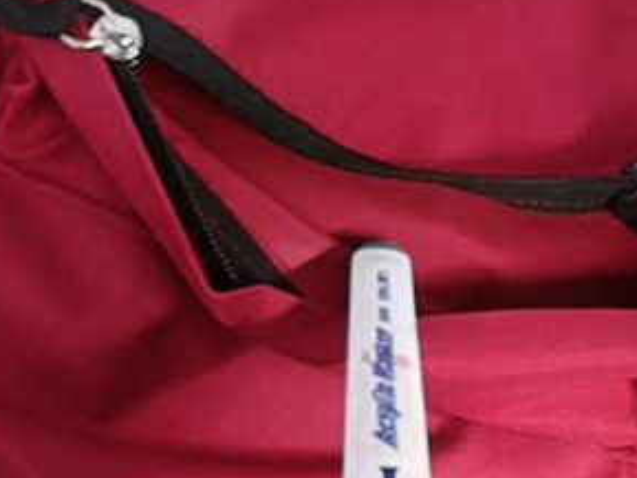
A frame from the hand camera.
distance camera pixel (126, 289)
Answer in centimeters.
16 centimeters.
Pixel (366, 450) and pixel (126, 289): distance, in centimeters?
8 centimeters.
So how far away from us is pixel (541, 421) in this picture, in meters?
0.17 meters.
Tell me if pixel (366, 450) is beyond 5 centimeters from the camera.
Yes.
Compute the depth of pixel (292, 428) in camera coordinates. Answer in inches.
6 inches.
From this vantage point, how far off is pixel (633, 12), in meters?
0.21 meters.
